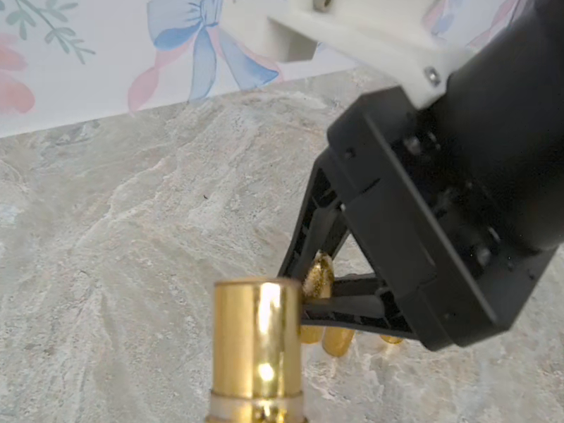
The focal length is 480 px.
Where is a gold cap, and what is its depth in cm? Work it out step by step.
Position in the image: (255, 352)
Edge pixels: (213, 338), (299, 338)
Apparent size = 299 - 213 = 86 px
Physical size ≈ 1.5 cm
Depth = focal length * physical size / apparent size = 480 * 1.5 / 86 = 8.4 cm
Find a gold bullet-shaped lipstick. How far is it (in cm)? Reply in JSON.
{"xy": [255, 419], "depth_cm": 7.8}
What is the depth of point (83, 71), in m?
0.473
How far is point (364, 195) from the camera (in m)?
0.133
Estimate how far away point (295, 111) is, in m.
0.519
